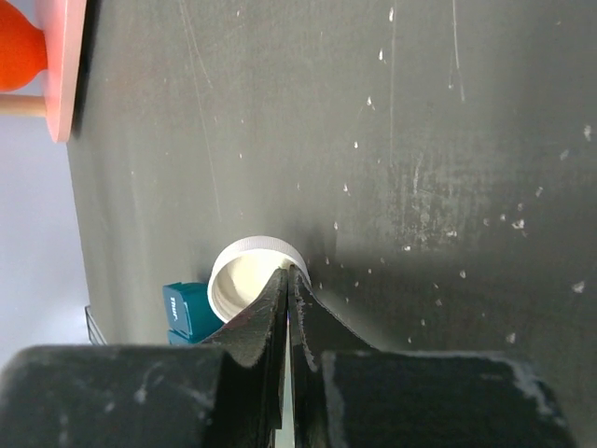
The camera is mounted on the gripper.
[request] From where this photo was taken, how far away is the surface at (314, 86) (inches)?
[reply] 5.3 inches
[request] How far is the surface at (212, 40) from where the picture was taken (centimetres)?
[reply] 18.8 centimetres
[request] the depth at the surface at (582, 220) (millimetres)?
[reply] 76 millimetres
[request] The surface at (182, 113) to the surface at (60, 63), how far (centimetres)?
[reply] 27.6 centimetres
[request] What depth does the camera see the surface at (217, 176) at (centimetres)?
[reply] 20.4 centimetres
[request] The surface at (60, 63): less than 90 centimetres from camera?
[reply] yes
